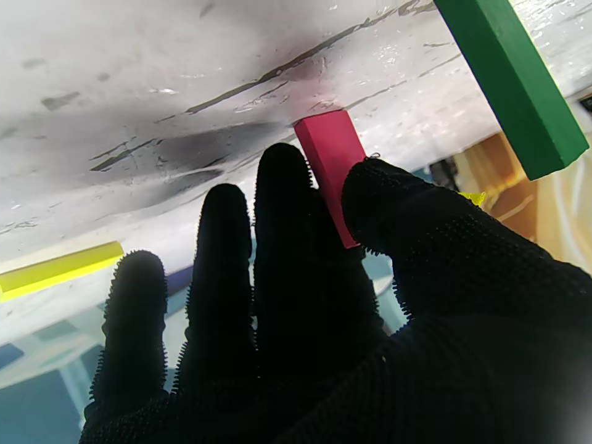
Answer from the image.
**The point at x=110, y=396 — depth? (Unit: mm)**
That's 108 millimetres.

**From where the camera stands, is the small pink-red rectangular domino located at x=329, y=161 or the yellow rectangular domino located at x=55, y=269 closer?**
That's the small pink-red rectangular domino.

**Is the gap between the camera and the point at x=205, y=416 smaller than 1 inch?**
No

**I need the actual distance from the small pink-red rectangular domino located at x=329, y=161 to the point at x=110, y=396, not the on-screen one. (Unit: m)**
The distance is about 0.102 metres.

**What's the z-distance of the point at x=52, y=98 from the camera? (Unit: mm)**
Depth: 50 millimetres.

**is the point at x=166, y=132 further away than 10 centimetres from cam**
No

